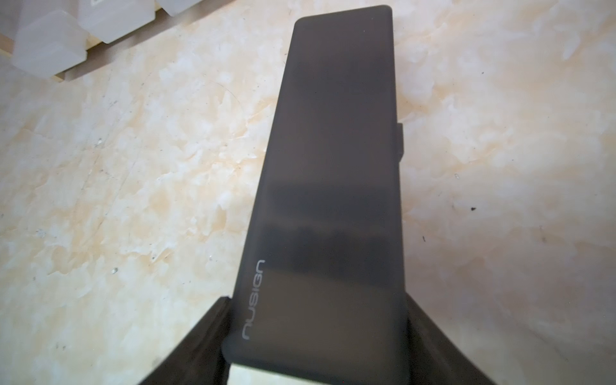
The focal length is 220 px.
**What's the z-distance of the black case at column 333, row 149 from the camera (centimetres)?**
~10.9cm

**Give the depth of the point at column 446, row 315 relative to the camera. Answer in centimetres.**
~14.2cm

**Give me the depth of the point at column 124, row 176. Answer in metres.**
~0.237m

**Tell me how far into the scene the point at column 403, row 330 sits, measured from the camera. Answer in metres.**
~0.078m

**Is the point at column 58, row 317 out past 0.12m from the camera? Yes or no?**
yes

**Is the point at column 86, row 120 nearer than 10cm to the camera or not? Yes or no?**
no

